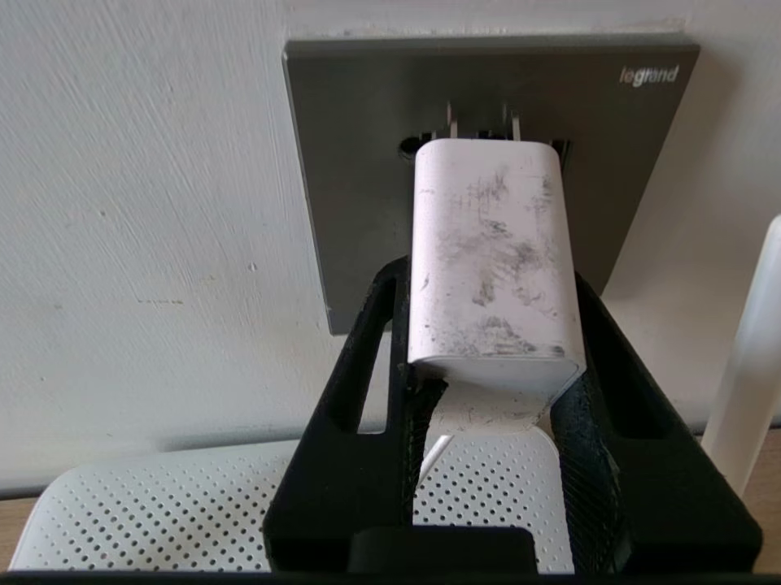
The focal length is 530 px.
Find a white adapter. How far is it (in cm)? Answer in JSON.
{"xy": [490, 251], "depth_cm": 10.0}
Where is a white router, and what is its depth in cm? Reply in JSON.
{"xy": [155, 521], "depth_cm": 20.0}
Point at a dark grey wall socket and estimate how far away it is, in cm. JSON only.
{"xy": [351, 163], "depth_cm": 12.5}
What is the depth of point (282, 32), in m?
0.111
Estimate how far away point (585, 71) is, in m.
0.114
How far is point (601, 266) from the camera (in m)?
0.162
